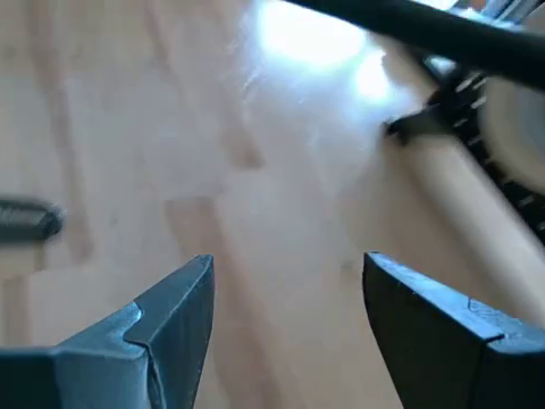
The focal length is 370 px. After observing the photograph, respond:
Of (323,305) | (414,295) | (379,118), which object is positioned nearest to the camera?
(414,295)

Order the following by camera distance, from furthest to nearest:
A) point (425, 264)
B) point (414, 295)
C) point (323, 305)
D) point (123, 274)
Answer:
point (425, 264)
point (323, 305)
point (123, 274)
point (414, 295)

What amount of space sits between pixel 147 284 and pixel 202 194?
2.91 inches

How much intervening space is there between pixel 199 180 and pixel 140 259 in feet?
0.240

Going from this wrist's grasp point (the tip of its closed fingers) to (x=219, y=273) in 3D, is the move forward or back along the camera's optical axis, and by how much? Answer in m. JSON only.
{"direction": "forward", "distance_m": 0.107}

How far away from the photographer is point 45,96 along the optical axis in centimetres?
24.4

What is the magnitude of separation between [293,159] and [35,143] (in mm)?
184

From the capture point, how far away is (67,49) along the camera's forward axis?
10.97 inches

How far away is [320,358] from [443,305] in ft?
0.505

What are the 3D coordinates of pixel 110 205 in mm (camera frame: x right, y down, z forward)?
(-96, 0, 215)

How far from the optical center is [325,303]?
233mm

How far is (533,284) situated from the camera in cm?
33.2

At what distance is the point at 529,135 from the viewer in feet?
0.797

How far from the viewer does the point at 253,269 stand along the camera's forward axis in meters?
0.228

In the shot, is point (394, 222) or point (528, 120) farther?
point (394, 222)

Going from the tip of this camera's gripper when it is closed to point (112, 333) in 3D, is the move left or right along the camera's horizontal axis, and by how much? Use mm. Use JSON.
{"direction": "left", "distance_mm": 33}

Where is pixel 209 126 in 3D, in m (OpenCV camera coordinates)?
(-0.050, -0.061, 0.289)

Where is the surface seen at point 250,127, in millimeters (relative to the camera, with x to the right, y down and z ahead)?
(-19, -64, 307)

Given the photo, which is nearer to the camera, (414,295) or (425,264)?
(414,295)

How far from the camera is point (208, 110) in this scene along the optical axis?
0.299 metres

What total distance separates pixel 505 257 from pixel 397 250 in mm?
125

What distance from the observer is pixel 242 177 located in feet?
0.885

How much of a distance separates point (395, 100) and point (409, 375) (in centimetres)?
40.9

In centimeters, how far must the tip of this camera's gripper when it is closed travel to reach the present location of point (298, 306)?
12.3

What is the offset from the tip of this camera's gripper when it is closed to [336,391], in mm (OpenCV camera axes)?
(29, 84, 93)

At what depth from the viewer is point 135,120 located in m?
0.262

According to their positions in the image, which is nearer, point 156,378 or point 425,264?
point 156,378
